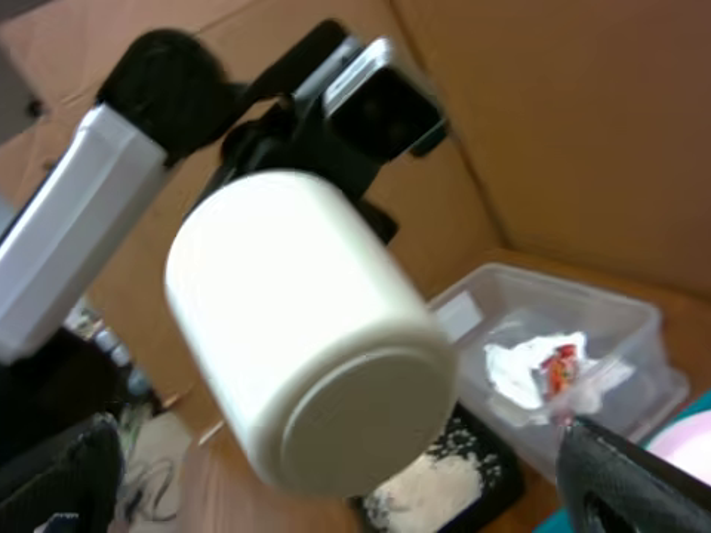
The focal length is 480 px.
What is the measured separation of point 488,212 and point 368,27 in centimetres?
44.9

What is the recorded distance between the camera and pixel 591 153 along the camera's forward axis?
64.8 cm

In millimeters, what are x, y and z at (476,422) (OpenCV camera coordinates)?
(157, 204, 633)

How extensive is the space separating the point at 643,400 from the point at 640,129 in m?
0.30

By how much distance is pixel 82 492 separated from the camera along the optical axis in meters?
0.08

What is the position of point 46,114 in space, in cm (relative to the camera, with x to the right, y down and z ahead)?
(-53.7, -26.4, 80.9)

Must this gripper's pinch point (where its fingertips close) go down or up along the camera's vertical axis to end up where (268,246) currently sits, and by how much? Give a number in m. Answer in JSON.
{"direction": "up", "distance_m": 0.040}

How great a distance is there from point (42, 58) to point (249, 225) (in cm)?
89.2

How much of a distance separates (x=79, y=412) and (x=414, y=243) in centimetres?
78.9

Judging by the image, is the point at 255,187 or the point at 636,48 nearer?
the point at 255,187

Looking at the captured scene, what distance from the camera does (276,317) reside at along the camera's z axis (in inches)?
4.65

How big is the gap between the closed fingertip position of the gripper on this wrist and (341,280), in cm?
4.2

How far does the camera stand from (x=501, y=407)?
61.2cm

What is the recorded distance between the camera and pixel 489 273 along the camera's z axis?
0.78m

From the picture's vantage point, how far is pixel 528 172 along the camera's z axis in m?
0.81

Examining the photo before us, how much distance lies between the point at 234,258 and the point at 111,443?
0.06 metres

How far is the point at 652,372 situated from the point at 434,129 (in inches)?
17.14

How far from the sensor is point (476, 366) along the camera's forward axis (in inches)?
28.84

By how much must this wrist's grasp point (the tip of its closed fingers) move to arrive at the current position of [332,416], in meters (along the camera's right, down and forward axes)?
(-0.002, 0.002, 0.020)

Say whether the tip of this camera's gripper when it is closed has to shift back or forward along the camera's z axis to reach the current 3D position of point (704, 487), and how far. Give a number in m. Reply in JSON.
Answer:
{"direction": "back", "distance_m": 0.028}

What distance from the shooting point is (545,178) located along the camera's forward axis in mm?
771

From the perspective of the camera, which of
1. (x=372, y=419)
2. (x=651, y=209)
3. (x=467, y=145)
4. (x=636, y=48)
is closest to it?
(x=372, y=419)

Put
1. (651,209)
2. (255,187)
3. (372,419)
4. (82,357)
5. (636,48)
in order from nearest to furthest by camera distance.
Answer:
(372,419)
(255,187)
(82,357)
(636,48)
(651,209)

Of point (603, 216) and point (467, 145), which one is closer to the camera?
point (603, 216)

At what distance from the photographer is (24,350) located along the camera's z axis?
0.31 metres

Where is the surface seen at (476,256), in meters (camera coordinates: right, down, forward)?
(0.267, -0.022, 1.077)

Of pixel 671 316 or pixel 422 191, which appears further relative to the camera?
pixel 422 191
